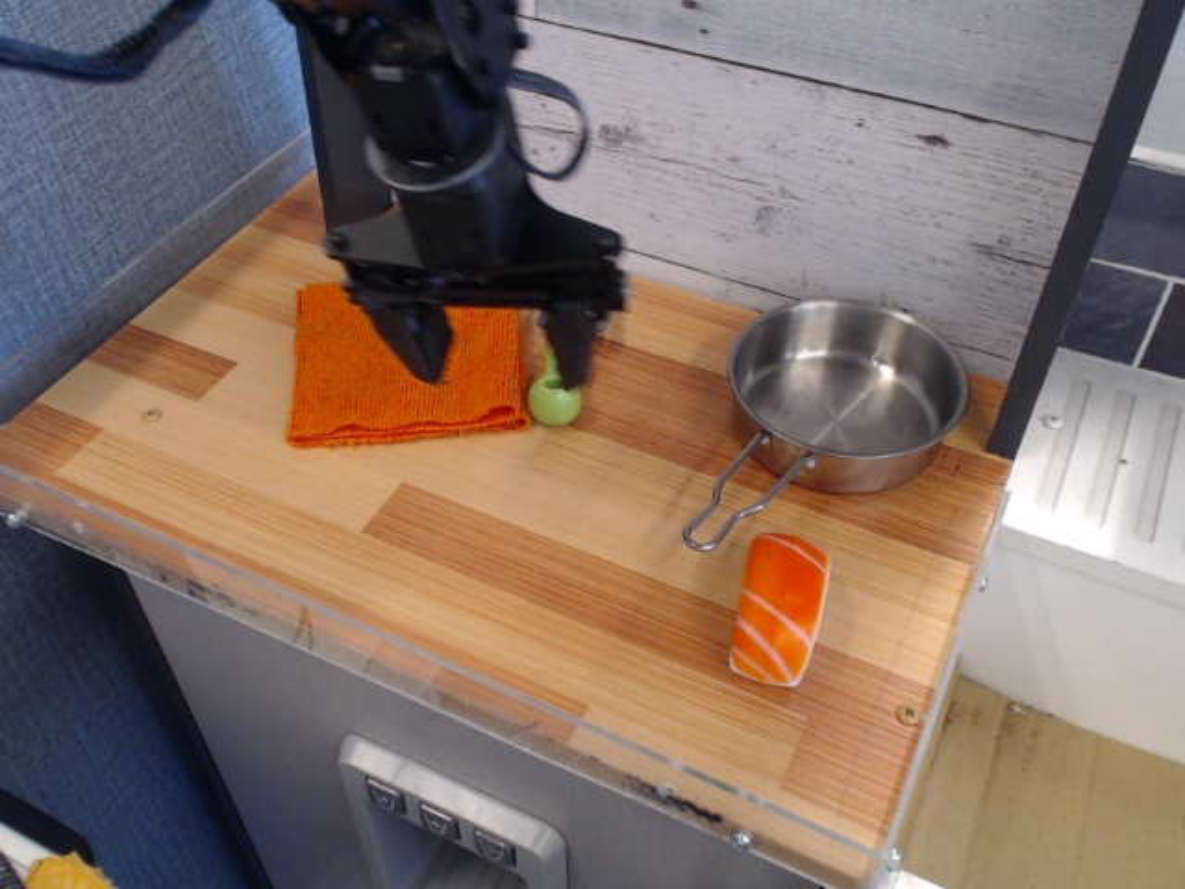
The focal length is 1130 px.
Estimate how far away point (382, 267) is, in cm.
38.5
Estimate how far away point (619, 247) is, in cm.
36.0
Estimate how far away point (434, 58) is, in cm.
29.9
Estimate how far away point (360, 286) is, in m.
0.393
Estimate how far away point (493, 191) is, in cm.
34.8
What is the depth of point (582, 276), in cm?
37.0
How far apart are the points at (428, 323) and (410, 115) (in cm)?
11.0
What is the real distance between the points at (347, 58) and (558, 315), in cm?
10.8
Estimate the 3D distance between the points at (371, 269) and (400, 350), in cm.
3.4
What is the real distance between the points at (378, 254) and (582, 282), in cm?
6.8
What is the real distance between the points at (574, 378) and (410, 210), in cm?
9.2
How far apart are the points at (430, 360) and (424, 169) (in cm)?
10.3
